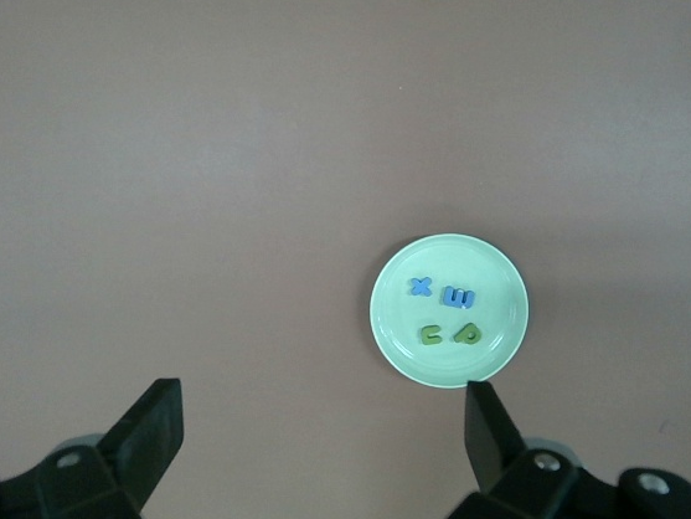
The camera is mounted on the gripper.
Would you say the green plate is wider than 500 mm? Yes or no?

no

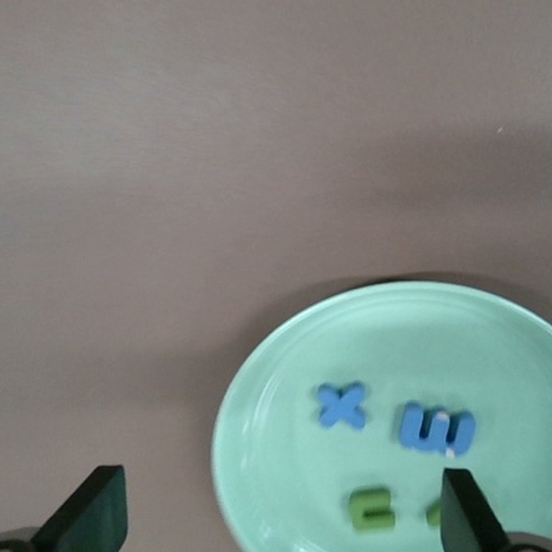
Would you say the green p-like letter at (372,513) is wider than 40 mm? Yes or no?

no

